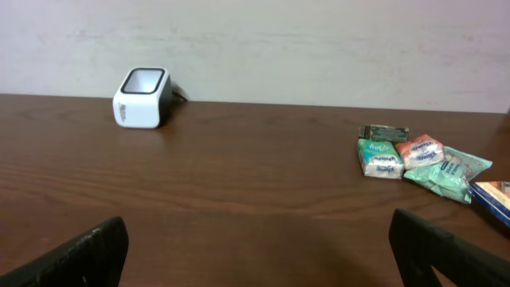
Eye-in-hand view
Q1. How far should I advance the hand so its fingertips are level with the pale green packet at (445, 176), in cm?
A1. 22.7cm or so.

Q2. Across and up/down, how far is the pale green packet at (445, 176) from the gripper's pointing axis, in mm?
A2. To center the pale green packet at (445, 176) on the tool axis, the gripper moves 260mm to the right and 115mm down.

